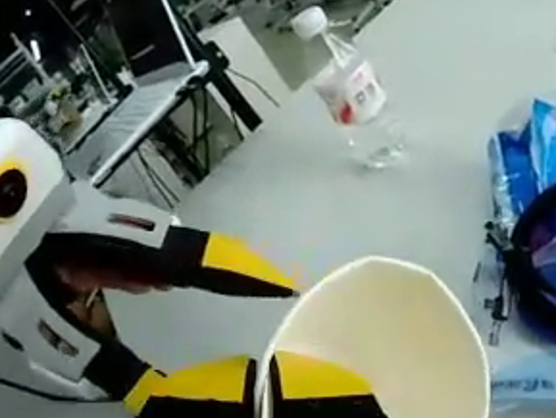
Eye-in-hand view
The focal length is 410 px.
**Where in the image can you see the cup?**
(395, 349)

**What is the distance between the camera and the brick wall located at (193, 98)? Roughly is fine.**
not visible

